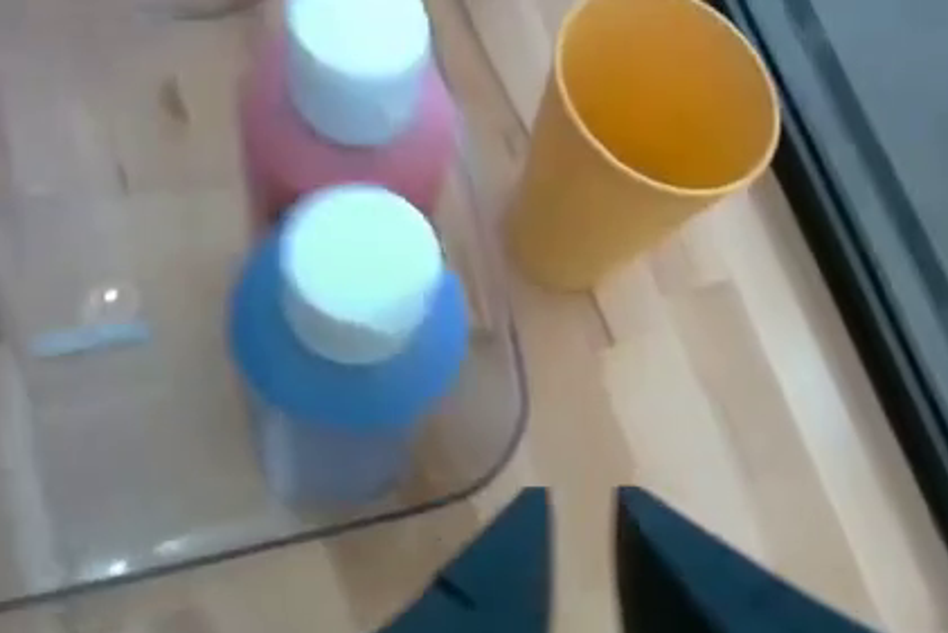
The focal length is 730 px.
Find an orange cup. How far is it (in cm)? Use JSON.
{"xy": [658, 122], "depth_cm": 28.6}
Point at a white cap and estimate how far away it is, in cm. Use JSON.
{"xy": [363, 262], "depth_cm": 14.7}
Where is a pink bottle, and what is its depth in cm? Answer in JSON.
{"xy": [343, 46], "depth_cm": 15.0}
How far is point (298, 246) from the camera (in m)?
0.14
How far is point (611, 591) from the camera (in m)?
0.30
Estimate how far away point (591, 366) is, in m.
0.32
